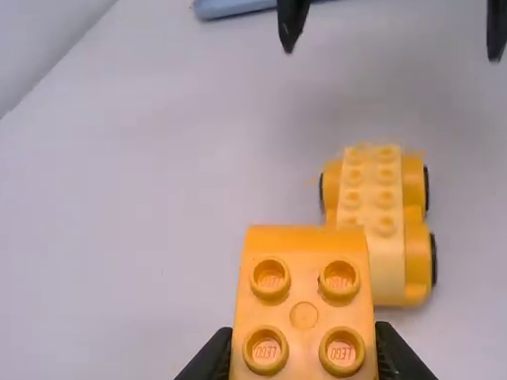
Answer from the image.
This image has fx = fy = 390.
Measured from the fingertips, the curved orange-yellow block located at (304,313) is 0.013 metres away.
